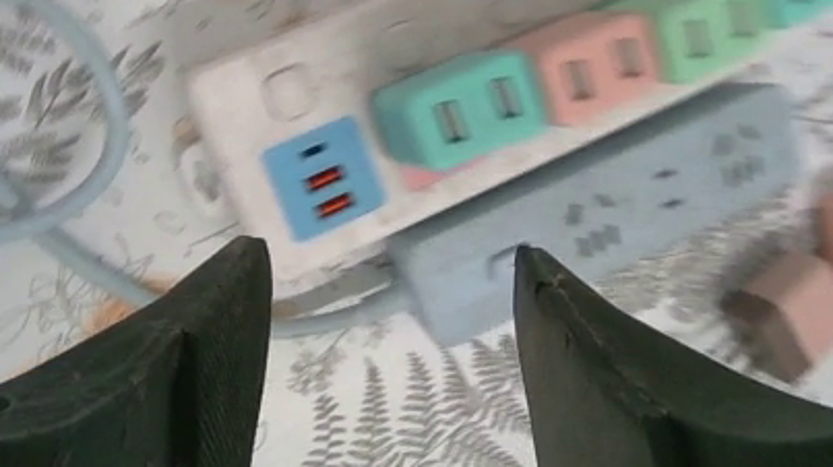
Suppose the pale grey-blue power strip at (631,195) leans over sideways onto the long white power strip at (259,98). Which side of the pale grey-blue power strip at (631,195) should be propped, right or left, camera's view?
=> left
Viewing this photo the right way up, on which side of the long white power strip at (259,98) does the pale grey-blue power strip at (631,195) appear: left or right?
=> right
